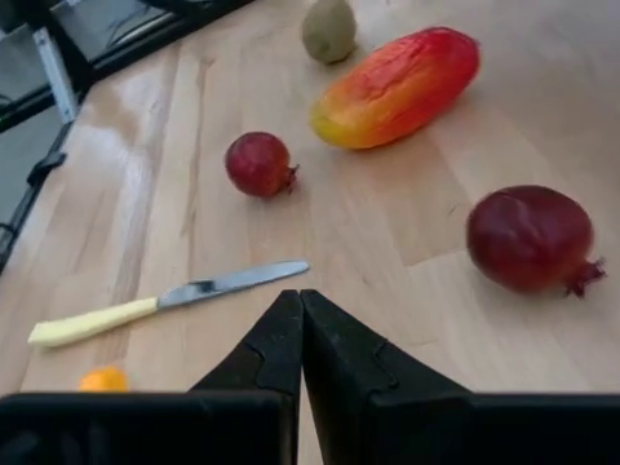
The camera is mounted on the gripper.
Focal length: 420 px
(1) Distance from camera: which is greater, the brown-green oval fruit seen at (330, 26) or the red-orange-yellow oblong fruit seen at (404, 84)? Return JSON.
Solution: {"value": "brown-green oval fruit"}
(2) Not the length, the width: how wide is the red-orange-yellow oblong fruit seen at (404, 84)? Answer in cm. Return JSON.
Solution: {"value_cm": 6.1}
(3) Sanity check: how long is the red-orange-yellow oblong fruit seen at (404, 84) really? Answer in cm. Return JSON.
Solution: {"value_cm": 11.4}
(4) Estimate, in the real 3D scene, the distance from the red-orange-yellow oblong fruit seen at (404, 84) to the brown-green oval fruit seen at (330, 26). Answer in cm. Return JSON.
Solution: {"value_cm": 14.9}
